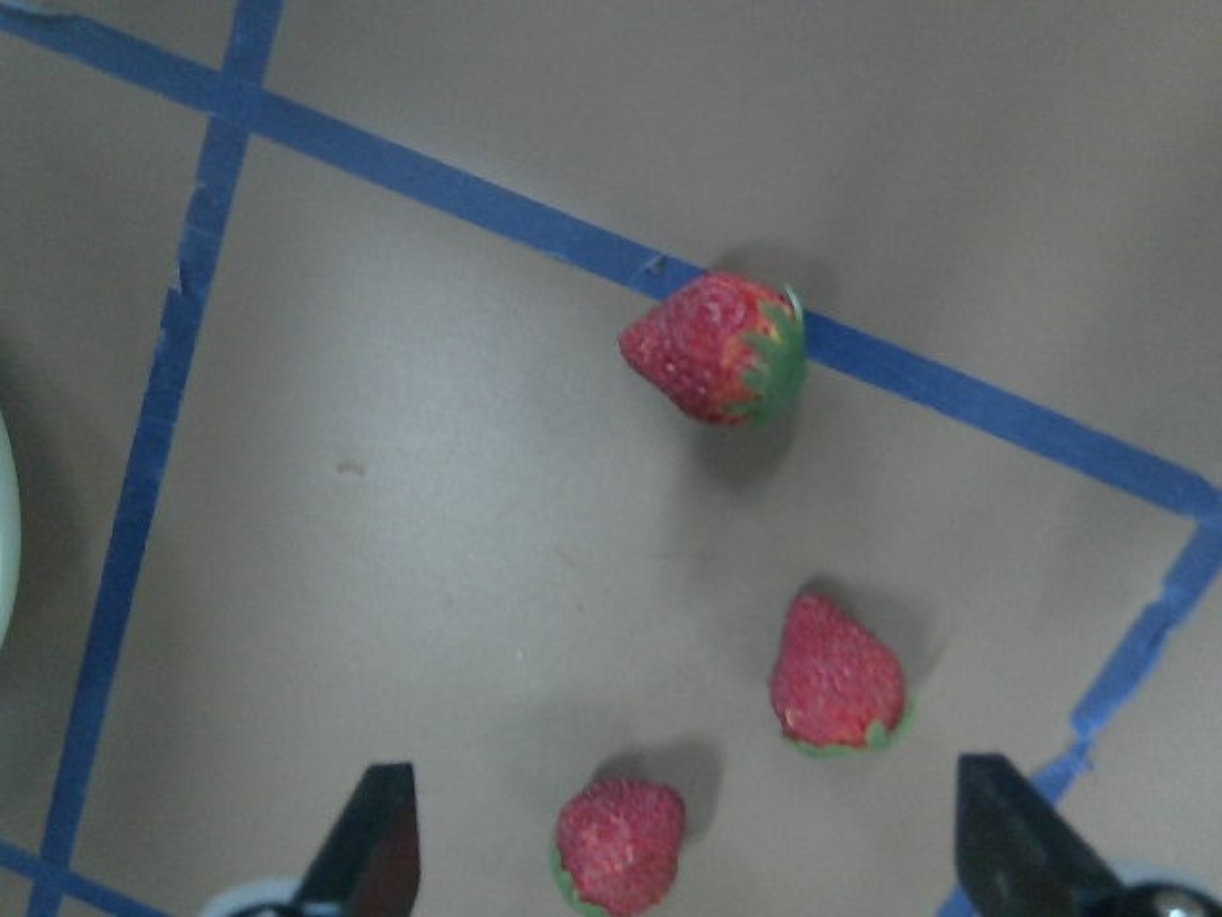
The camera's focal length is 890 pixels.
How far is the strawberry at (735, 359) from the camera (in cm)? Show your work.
Actual size: about 3.2 cm
Endpoints: (681, 289), (776, 413)
Size in the image = sqrt((776 - 681)^2 + (413 - 289)^2) = 156 px
Distance from the camera = focal length * actual size / size in the image = 890 * 3.2 / 156 = 18.3 cm
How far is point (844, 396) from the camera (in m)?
0.20
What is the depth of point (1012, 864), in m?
0.12
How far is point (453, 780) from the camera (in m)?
0.24
